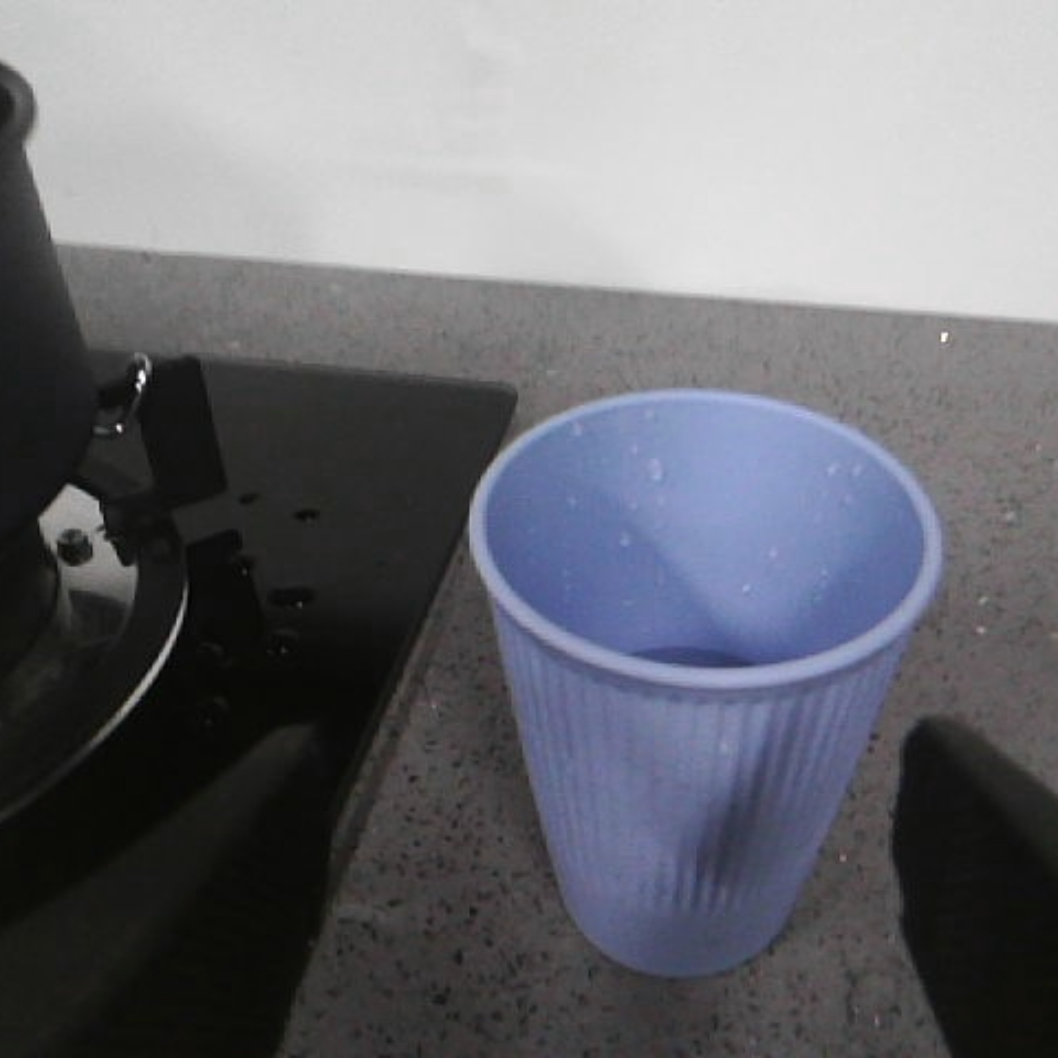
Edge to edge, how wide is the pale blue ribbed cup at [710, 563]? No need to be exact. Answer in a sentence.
The physical width of the pale blue ribbed cup at [710, 563] comes out to 7 centimeters.

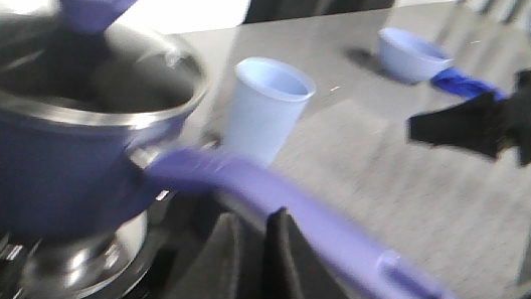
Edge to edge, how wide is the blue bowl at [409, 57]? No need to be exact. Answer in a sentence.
The physical width of the blue bowl at [409, 57] comes out to 11 centimeters.

